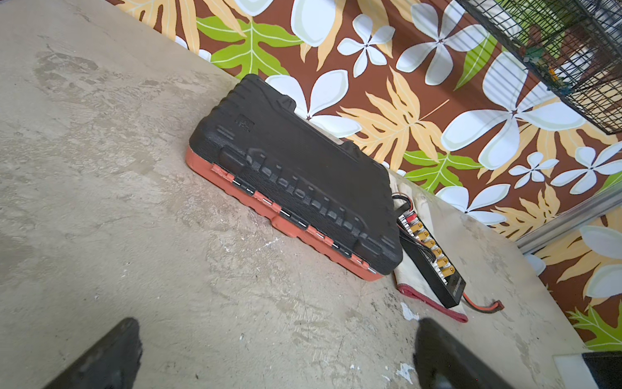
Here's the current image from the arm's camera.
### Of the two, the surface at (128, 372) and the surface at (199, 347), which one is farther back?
the surface at (199, 347)

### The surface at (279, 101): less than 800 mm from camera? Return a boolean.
true

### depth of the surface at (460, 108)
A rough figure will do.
606 mm

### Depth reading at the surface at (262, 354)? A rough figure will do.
229 mm

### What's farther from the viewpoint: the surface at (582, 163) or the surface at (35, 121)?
the surface at (582, 163)

